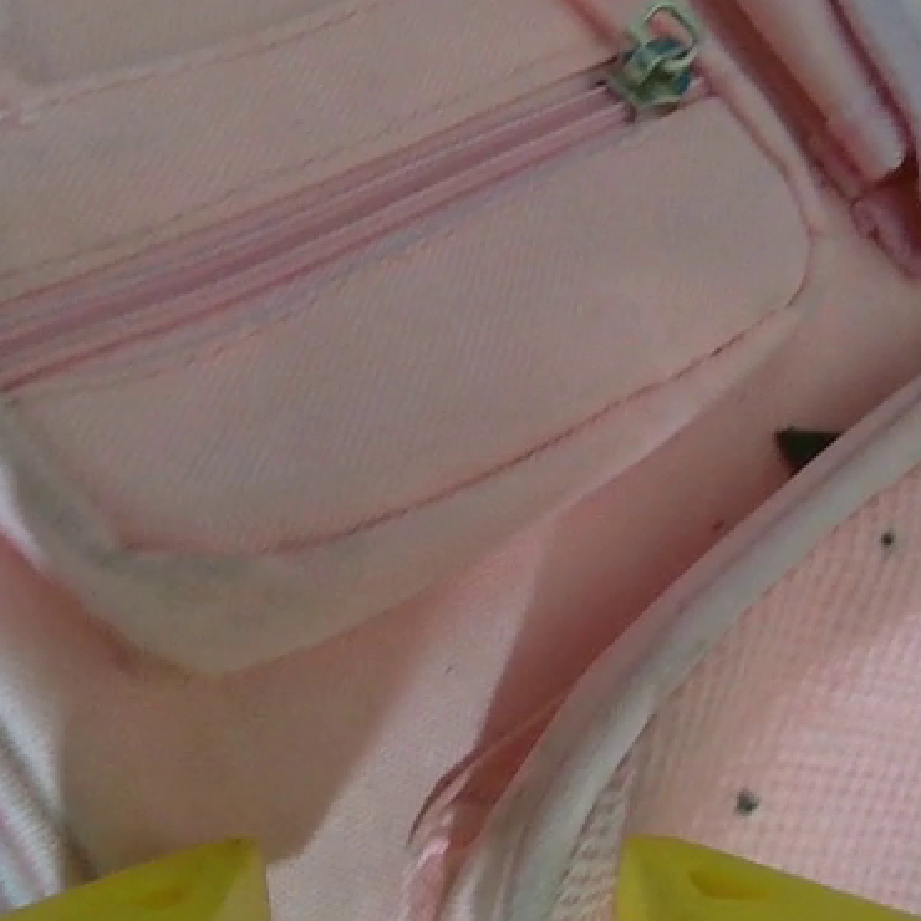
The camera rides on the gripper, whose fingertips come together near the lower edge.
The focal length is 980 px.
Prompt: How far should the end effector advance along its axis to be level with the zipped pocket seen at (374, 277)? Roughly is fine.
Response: about 4 cm

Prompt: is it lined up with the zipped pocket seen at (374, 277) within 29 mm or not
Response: no

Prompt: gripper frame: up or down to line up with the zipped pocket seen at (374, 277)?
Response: up

